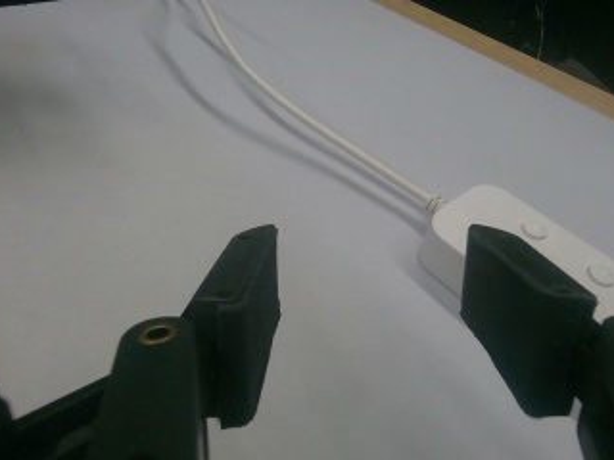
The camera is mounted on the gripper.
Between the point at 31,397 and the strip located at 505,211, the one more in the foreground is the point at 31,397.
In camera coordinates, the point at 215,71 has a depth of 40.1 cm.
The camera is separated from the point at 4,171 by 29.3 cm.
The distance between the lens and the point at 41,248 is 25.0 cm.
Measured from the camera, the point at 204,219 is 27.2 cm away.
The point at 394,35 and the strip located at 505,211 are 32.2 cm apart.
